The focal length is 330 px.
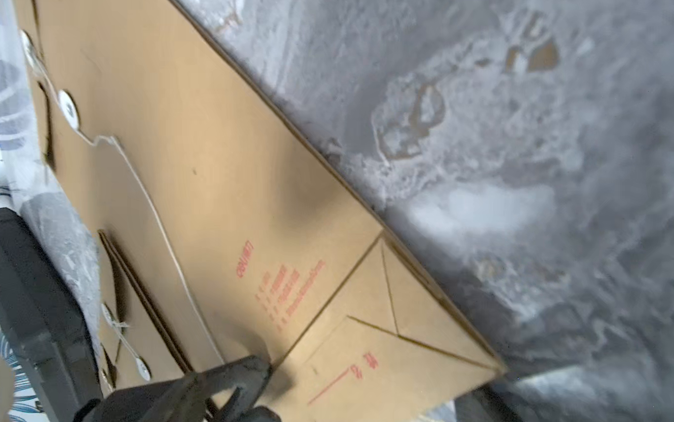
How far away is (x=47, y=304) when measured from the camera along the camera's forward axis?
0.46 meters

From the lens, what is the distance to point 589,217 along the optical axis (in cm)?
6.3

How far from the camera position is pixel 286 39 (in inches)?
3.63

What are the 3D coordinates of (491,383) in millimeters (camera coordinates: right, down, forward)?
(40, 42, 87)

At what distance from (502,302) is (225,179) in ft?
0.34

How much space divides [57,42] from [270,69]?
185 mm

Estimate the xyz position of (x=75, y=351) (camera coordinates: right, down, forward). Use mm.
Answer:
(-387, 193, 485)

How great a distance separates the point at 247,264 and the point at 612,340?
0.391 feet

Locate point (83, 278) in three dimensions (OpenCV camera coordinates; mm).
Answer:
(-293, 72, 378)

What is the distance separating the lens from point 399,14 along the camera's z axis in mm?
72

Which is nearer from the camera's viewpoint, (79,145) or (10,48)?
(79,145)

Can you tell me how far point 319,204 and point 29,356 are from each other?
0.55 meters

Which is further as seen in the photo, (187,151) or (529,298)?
(187,151)

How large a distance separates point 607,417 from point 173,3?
166mm

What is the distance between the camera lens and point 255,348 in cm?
16.1

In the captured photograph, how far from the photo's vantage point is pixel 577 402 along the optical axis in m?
0.07

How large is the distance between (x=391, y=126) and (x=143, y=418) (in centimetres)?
8.7

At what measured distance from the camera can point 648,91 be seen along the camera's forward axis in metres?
0.05

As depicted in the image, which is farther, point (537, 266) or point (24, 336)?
point (24, 336)

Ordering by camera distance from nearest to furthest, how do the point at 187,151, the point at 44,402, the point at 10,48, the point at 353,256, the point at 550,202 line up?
the point at 550,202 < the point at 353,256 < the point at 187,151 < the point at 10,48 < the point at 44,402

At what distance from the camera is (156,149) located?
158mm

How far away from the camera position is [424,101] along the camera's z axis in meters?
0.07

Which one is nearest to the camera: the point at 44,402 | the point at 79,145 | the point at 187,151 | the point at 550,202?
the point at 550,202
